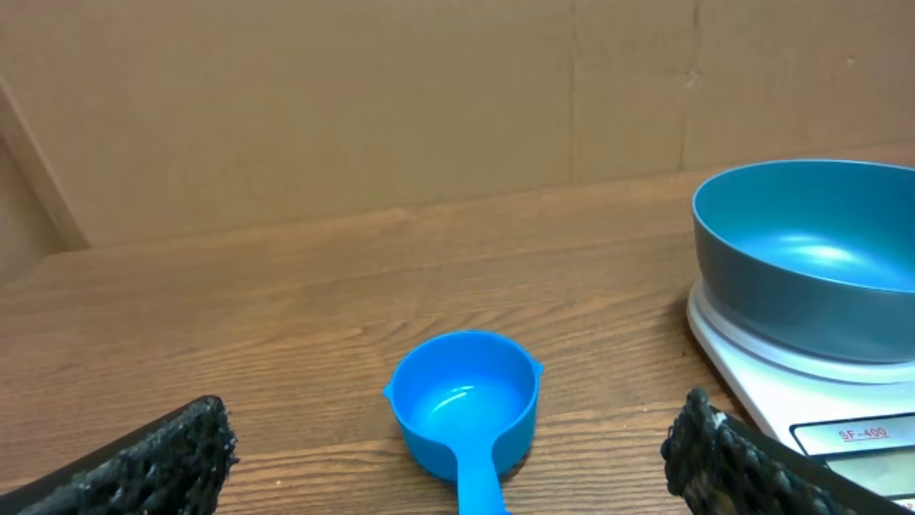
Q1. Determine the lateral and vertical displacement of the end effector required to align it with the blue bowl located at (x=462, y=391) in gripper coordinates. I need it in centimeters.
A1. Right: 0.2 cm, down: 14.6 cm.

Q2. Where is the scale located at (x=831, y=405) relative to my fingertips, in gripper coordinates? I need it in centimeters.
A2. Right: 20.7 cm, down: 11.3 cm, forward: 12.3 cm.

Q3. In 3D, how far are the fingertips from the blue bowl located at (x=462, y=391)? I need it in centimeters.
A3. 22.5 cm.

